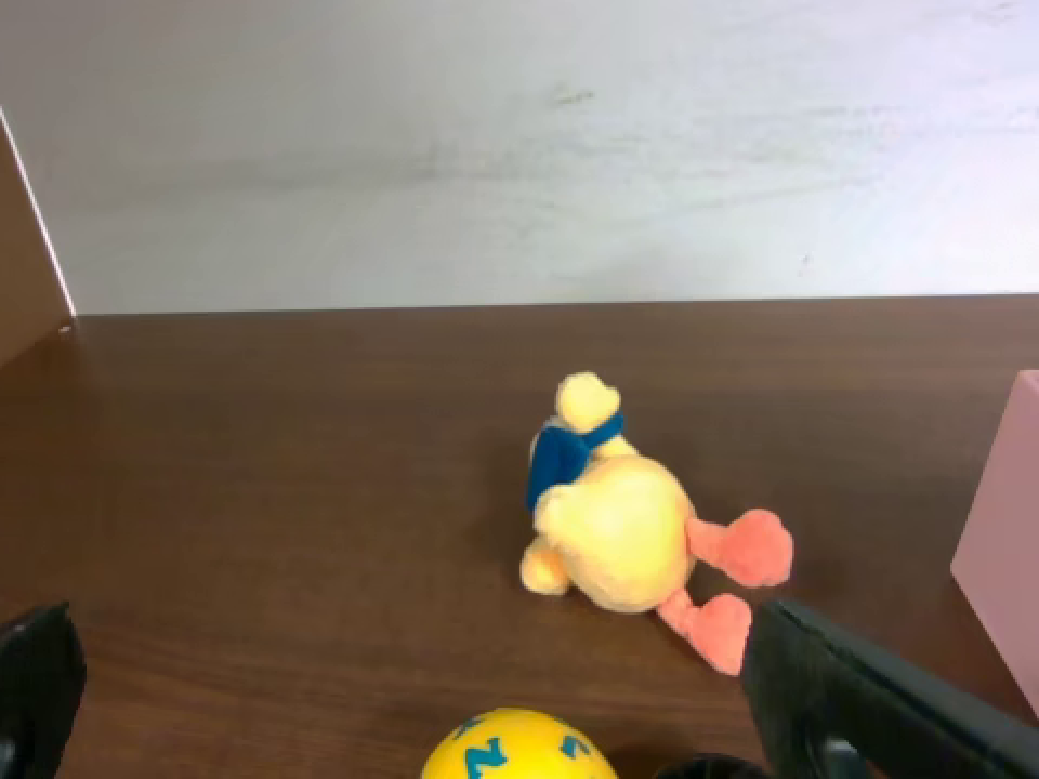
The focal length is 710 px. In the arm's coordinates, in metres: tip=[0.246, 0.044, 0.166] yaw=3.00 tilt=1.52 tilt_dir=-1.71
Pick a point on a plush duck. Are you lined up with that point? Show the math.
Plush duck: pixel (620, 544)
Going straight down, the gripper lands: below the image
Gap right in the image ≈ 0.070 m
Gap up in the image ≈ 0.155 m
Image right, in the arm's axes = (cos(yaw), sin(yaw)) = (cos(3.00), sin(3.00)) = (-0.990, 0.141)
Image up, in the arm's axes = (-sin(yaw), cos(yaw)) = (-0.141, -0.990)
Move = gap right · image right + gap up · image up = 0.070 · (-0.990, 0.141) + 0.155 · (-0.141, -0.990) = (-0.091, -0.144) m
New position = tip + move = (0.246, 0.044) + (-0.091, -0.144) = (0.155, -0.100) m
Distance to move = √((-0.091)² + (-0.144)²) = 0.170 m
Lined up (within 0.02 m)? 0.170 ≥ 0.02, so no
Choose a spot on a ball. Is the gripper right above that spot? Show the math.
Ball: pixel (514, 745)
Going straight down, the gripper lands: below the image
Gap right in the image ≈ 0.016 m
Gap up in the image ≈ 0.059 m
Image right, in the arm's axes = (cos(yaw), sin(yaw)) = (cos(3.00), sin(3.00)) = (-0.990, 0.141)
Image up, in the arm's axes = (-sin(yaw), cos(yaw)) = (-0.141, -0.990)
Move = gap right · image right + gap up · image up = 0.016 · (-0.990, 0.141) + 0.059 · (-0.141, -0.990) = (-0.024, -0.056) m
New position = tip + move = (0.246, 0.044) + (-0.024, -0.056) = (0.222, -0.012) m
Distance to move = √((-0.024)² + (-0.056)²) = 0.061 m
Lined up (within 0.02 m)? 0.061 ≥ 0.02, so no
